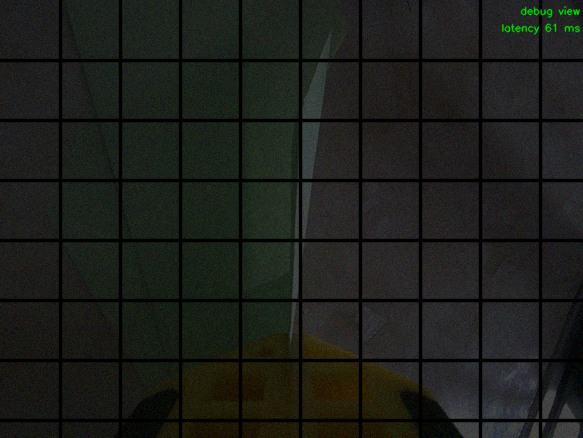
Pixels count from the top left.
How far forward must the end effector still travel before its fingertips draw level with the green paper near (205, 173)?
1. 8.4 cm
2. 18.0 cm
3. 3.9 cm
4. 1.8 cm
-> 3
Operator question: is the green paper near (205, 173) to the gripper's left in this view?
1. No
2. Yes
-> 2
